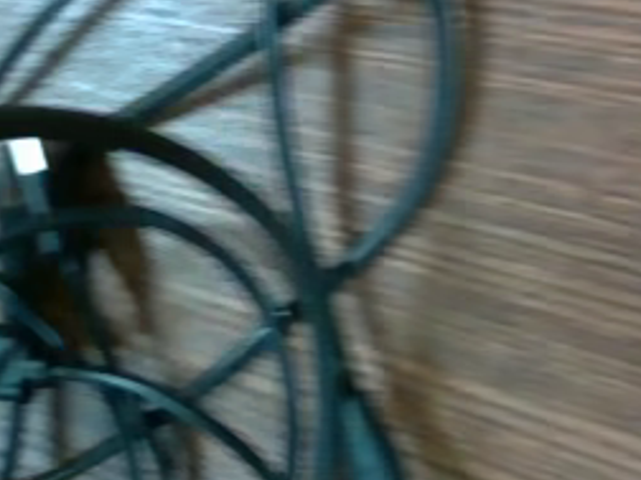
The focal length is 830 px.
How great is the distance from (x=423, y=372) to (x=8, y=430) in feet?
0.291

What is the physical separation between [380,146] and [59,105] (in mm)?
68

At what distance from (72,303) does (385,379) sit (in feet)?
0.218

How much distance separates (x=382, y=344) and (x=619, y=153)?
0.046 m

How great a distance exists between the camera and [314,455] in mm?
150

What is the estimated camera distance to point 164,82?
0.528 ft

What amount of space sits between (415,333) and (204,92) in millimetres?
59

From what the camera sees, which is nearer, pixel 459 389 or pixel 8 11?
pixel 459 389

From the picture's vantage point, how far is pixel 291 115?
0.153 metres

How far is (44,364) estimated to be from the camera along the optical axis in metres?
0.162

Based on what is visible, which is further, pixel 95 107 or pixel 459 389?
pixel 95 107

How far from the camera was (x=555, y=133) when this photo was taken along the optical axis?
0.140 metres

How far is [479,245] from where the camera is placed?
0.143 m

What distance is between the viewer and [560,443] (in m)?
0.140

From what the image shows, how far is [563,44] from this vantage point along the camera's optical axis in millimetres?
140

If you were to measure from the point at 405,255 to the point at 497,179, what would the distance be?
19 mm

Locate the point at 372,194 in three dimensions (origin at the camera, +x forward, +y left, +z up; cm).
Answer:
(14.9, -0.8, 0.8)

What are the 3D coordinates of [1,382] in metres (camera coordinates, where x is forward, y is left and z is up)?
(0.161, 0.066, -0.029)

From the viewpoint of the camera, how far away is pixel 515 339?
5.58 inches

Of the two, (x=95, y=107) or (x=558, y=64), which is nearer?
(x=558, y=64)

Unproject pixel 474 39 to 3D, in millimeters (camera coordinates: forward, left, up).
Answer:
(144, -23, 32)
